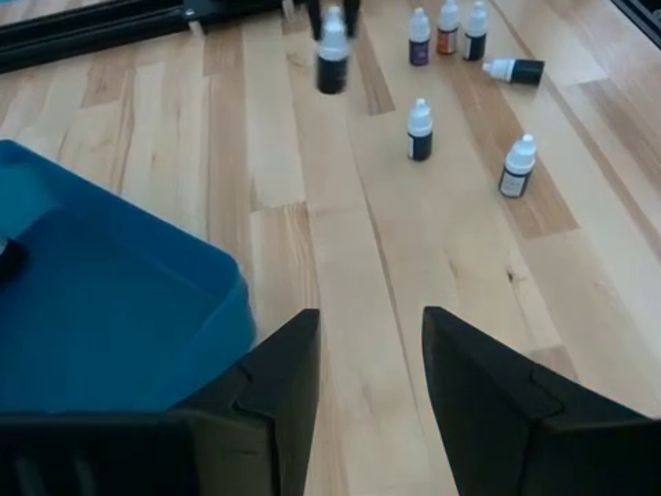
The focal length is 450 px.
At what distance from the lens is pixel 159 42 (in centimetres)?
51.2

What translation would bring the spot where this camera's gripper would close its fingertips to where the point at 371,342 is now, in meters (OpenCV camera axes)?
(0.014, 0.037, 0.161)

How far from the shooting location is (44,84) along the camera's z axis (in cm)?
49.7

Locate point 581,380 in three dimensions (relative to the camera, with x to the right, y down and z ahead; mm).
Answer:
(136, 72, 238)

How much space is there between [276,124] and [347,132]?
6.7 cm

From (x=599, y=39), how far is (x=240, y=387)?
1.535ft

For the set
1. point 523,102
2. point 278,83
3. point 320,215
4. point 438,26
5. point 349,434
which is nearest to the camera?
point 349,434

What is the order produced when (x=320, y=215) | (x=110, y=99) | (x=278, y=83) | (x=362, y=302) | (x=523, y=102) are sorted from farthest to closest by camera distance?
(x=110, y=99) > (x=278, y=83) > (x=523, y=102) > (x=320, y=215) > (x=362, y=302)

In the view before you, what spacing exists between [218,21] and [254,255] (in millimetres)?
331

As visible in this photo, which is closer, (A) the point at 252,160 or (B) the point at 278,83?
(A) the point at 252,160

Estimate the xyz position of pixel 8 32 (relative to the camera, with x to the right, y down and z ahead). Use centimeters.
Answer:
(-38.9, -26.1, 54.0)

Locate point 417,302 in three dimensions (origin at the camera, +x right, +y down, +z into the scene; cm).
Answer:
(5.5, 3.4, 28.0)

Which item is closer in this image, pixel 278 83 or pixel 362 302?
pixel 362 302

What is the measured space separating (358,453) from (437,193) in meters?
0.186

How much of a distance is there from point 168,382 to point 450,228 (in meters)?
0.203

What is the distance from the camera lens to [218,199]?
0.358m

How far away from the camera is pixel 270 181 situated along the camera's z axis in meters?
0.360

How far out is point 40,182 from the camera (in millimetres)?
354

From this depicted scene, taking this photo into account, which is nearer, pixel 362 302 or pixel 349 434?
pixel 349 434

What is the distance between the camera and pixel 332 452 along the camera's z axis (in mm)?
238

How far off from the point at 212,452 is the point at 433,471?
0.720 feet

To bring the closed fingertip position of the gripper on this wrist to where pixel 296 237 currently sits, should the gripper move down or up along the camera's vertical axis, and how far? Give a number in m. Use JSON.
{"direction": "up", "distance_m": 0.027}

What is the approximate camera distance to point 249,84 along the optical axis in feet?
1.437

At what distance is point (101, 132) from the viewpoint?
43.1 centimetres

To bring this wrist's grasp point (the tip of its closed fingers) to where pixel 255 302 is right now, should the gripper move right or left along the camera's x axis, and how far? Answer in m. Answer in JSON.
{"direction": "left", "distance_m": 0.061}

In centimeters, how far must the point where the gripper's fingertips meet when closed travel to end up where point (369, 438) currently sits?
15.5

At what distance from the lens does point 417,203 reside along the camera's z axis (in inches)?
12.78
